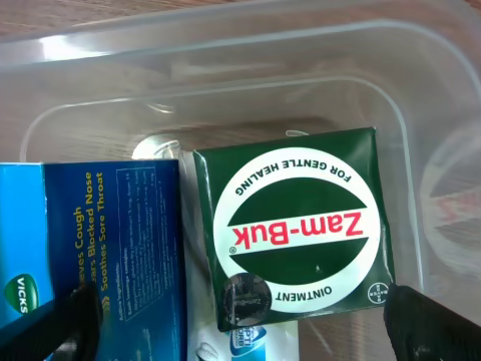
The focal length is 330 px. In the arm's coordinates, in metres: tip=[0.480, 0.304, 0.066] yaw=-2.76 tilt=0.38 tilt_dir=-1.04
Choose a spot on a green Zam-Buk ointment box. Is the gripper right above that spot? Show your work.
Green Zam-Buk ointment box: pixel (297, 229)
Spot straight below the gripper: (252, 283)
Error right in the picture ≈ 0.014 m
Error up in the picture ≈ 0.019 m
Picture right, in the arm's axes = (cos(yaw), sin(yaw)) = (cos(-2.76), sin(-2.76)) = (-0.928, -0.372)
Picture up, in the arm's axes = (-sin(yaw), cos(yaw)) = (0.372, -0.928)
Move = error right × picture right + error up × picture up = 0.014 × (-0.928, -0.372) + 0.019 × (0.372, -0.928) = (-0.006, -0.023) m
New position = tip + move = (0.480, 0.304) + (-0.006, -0.023) = (0.474, 0.281) m
Distance to move = √((-0.006)² + (-0.023)²) = 0.024 m
Lined up (within 0.02 m)? 0.024 ≥ 0.02, so no
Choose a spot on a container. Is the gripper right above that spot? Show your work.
Container: pixel (259, 70)
Spot straight below the gripper: (252, 283)
Error right in the picture ≈ -0.001 m
Error up in the picture ≈ 0.086 m
Picture right, in the arm's axes = (cos(yaw), sin(yaw)) = (cos(-2.76), sin(-2.76)) = (-0.928, -0.372)
Picture up, in the arm's axes = (-sin(yaw), cos(yaw)) = (0.372, -0.928)
Move = error right × picture right + error up × picture up = -0.001 × (-0.928, -0.372) + 0.086 × (0.372, -0.928) = (0.033, -0.079) m
New position = tip + move = (0.480, 0.304) + (0.033, -0.079) = (0.513, 0.225) m
Distance to move = √(0.033² + (-0.079)²) = 0.086 m
Lined up (within 0.02 m)? 0.086 ≥ 0.02, so no
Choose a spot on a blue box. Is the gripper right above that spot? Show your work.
Blue box: pixel (80, 221)
Spot straight below the gripper: (252, 283)
Error right in the picture ≈ -0.045 m
Error up in the picture ≈ 0.025 m
Picture right, in the arm's axes = (cos(yaw), sin(yaw)) = (cos(-2.76), sin(-2.76)) = (-0.928, -0.372)
Picture up, in the arm's axes = (-sin(yaw), cos(yaw)) = (0.372, -0.928)
Move = error right × picture right + error up × picture up = -0.045 × (-0.928, -0.372) + 0.025 × (0.372, -0.928) = (0.051, -0.006) m
New position = tip + move = (0.480, 0.304) + (0.051, -0.006) = (0.531, 0.298) m
Distance to move = √(0.051² + (-0.006)²) = 0.051 m
Lined up (within 0.02 m)? 0.051 ≥ 0.02, so no
